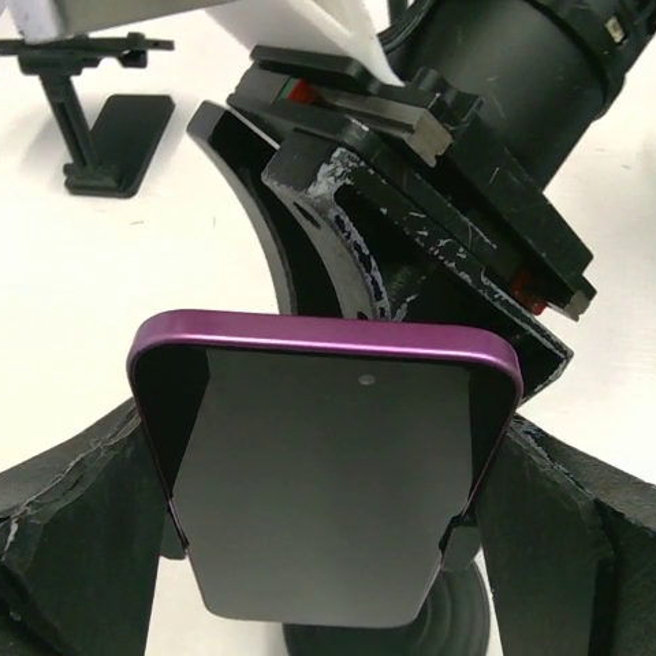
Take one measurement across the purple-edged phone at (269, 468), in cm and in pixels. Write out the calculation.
Real span ≈ 6.6 cm
Endpoints: (157, 461), (478, 481)
Span in the image = √((478 - 157)² + (481 - 461)²) = 322 px
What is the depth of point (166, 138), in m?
0.524
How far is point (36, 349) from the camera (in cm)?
45.3
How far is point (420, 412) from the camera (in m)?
0.108
